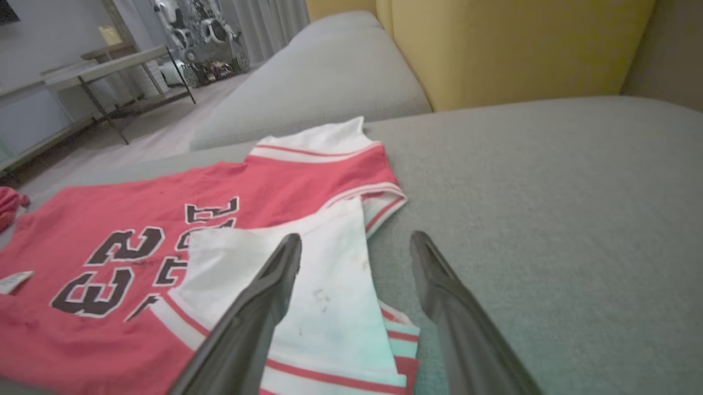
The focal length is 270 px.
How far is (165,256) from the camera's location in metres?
0.222

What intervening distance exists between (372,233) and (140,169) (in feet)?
1.321

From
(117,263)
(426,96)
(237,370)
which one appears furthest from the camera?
(426,96)

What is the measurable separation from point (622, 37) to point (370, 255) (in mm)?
550

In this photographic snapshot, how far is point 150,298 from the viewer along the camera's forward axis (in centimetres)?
19.5

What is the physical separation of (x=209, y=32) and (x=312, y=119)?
3192 mm

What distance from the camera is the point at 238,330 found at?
2.66 inches

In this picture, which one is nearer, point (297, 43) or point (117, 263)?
point (117, 263)

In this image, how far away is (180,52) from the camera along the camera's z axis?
280.6 cm

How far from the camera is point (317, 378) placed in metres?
0.125

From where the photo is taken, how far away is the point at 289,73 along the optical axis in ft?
2.507

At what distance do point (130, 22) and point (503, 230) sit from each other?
13.766ft

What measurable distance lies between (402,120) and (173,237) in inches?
11.85

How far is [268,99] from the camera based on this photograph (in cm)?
62.6

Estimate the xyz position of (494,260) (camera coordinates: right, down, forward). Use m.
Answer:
(0.091, 0.027, 0.172)

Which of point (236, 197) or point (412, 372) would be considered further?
point (236, 197)

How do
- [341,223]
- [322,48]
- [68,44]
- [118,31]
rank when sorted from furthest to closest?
[118,31] > [68,44] > [322,48] > [341,223]

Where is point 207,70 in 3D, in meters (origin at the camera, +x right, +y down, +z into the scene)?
(-1.536, -1.587, 2.832)

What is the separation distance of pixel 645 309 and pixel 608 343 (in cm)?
3.2

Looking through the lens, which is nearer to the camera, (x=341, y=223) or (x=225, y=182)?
(x=341, y=223)

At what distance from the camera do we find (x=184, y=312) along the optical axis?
0.162 metres

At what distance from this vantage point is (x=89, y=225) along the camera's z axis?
0.288m

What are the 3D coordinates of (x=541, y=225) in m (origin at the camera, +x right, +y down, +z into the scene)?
(0.132, 0.004, 0.186)
